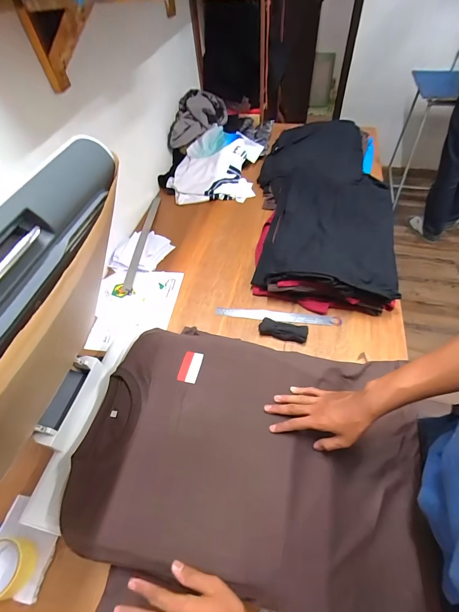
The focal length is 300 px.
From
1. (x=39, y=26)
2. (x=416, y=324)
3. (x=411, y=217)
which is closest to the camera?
(x=39, y=26)

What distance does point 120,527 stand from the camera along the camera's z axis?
49.0 cm

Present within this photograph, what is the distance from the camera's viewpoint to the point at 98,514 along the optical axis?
1.644ft

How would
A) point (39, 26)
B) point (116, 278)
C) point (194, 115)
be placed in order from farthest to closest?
point (194, 115) → point (116, 278) → point (39, 26)

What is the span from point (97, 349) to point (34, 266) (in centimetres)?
56.6

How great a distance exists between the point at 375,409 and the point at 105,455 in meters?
0.481

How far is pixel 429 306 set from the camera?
177.6cm

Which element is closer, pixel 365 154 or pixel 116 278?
pixel 116 278

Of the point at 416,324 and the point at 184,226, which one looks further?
the point at 416,324

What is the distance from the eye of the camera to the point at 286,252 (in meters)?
0.839

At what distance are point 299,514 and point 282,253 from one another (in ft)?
1.946

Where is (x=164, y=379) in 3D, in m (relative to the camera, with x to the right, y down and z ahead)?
(-0.137, 0.156, 0.641)

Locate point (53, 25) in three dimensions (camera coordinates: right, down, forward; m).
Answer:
(-0.342, -0.543, 0.587)

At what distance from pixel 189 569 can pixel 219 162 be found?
1.295m

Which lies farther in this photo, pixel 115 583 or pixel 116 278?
pixel 116 278

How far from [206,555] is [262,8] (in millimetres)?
1834

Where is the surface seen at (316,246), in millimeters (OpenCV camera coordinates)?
(255, -175, 892)

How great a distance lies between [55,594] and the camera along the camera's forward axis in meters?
0.535

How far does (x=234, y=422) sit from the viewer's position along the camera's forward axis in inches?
23.83

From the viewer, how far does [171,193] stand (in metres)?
1.215

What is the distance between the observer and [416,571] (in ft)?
1.718

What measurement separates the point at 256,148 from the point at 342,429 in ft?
4.017

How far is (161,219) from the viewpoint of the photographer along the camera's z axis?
3.686 feet
